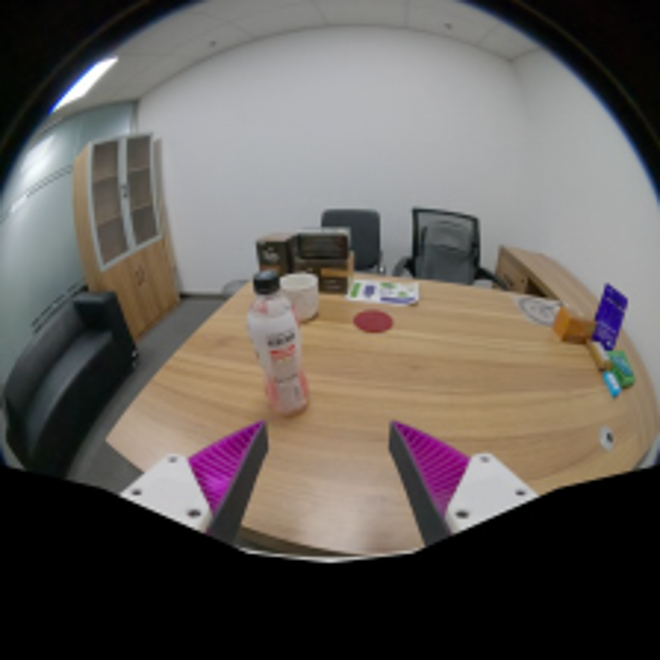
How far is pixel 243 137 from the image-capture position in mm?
1498

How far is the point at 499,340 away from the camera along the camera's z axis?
499 mm

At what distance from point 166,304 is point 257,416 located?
2393mm

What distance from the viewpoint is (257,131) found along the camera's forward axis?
146.2cm

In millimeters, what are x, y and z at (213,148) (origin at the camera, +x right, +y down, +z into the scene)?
(-971, -1498, 1568)

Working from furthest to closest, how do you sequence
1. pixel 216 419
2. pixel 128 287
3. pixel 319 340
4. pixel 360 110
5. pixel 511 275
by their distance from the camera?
1. pixel 128 287
2. pixel 360 110
3. pixel 511 275
4. pixel 319 340
5. pixel 216 419

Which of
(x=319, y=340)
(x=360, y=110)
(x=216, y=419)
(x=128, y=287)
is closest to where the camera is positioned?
(x=216, y=419)

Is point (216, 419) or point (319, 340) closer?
point (216, 419)

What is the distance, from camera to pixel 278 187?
1.711m

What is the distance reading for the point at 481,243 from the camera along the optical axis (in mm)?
1617

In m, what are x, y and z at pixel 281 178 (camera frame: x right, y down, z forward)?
(-0.367, -1.128, 1.667)

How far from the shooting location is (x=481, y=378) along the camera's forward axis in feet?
1.340

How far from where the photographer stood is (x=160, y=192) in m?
1.777

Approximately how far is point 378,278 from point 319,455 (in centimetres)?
59.8

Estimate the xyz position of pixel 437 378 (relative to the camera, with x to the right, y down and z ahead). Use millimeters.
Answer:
(188, 87, 420)

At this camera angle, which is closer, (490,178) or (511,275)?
(511,275)

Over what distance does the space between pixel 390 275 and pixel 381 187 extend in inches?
26.81

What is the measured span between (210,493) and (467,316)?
65.0cm

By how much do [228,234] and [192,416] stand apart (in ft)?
6.582

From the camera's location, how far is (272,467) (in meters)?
0.296

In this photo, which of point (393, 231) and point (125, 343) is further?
point (393, 231)

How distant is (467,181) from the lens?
140.1 centimetres

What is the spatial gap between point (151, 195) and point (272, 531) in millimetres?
2614
